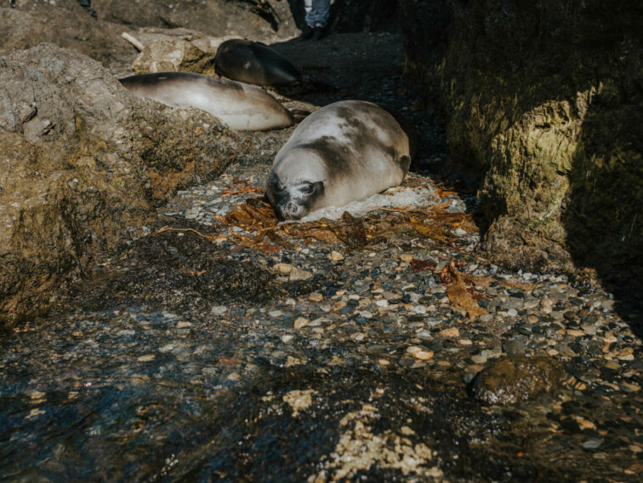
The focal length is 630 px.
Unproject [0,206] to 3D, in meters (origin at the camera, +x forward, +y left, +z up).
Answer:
(3.49, 1.74, 0.19)

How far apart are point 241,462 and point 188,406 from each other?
1.33 ft

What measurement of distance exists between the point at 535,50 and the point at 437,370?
2.23m

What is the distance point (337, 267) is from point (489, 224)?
1.11 metres

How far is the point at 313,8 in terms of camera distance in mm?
11326

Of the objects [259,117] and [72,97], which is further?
[259,117]

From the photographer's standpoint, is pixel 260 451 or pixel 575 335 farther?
pixel 575 335

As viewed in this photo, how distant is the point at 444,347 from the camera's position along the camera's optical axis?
2886 millimetres

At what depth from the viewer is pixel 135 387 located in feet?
8.33

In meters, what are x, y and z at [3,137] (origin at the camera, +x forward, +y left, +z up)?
(4.01, 1.99, 0.65)

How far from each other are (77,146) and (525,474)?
141 inches

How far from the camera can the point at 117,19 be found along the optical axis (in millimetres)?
12542

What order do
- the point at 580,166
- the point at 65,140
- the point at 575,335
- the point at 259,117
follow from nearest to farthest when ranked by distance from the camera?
the point at 575,335 → the point at 580,166 → the point at 65,140 → the point at 259,117

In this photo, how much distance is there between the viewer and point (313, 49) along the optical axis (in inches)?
404

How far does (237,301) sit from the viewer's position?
342cm

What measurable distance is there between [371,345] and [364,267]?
882 mm

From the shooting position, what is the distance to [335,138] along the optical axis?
507 cm

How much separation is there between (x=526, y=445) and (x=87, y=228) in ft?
9.47

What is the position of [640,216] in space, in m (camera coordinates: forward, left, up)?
(3.23, -1.68, 0.13)

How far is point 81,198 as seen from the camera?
4.00 m

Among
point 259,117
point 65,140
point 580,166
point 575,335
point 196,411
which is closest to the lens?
point 196,411

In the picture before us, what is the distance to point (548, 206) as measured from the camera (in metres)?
3.58

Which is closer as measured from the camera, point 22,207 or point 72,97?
point 22,207
